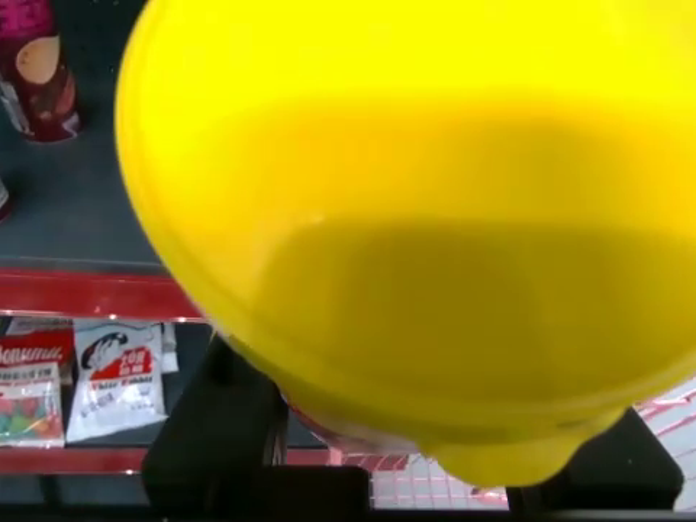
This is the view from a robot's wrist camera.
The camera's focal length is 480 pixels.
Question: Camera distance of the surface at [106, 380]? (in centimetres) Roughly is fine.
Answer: 70 centimetres

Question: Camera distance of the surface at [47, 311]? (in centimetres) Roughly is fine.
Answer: 38 centimetres

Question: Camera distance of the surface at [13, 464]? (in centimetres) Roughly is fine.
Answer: 67 centimetres

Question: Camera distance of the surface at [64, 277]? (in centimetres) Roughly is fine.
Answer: 37 centimetres

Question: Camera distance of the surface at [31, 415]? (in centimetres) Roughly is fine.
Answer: 67 centimetres

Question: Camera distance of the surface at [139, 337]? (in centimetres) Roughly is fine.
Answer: 74 centimetres

